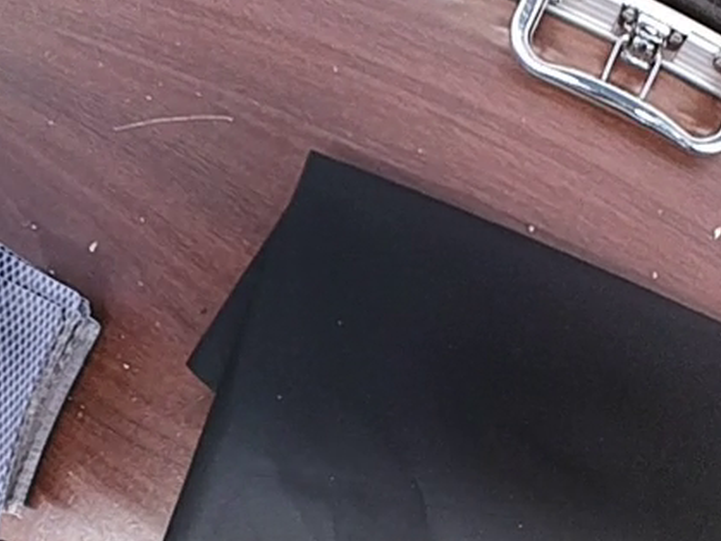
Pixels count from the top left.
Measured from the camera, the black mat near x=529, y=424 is 7.2 in away.
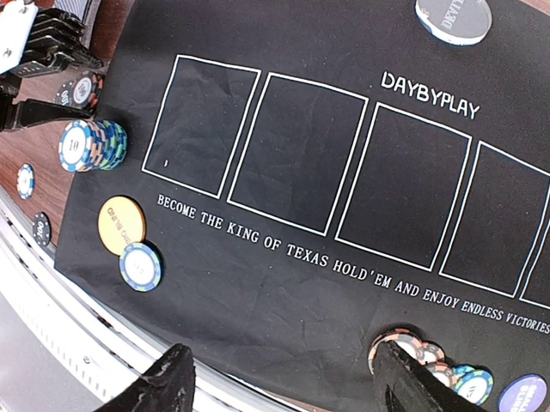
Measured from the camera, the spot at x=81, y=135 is 7.1 in away.
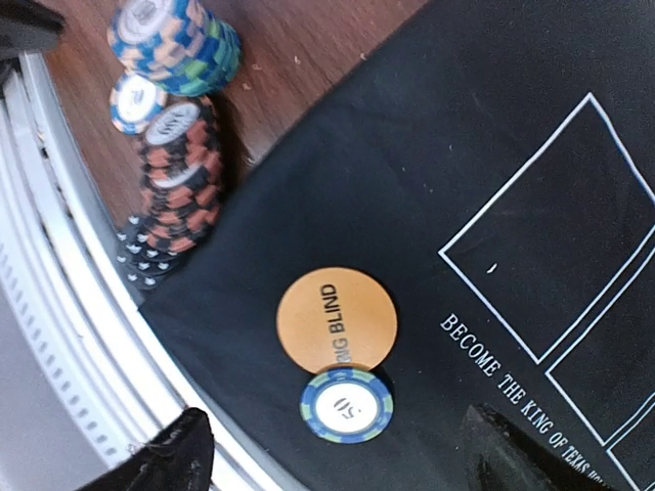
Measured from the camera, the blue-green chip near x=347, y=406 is 5.5 in away.
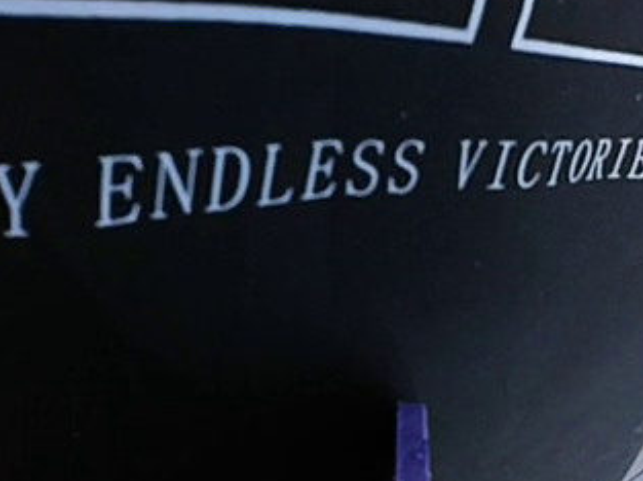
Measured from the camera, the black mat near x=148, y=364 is 2.9 in away.
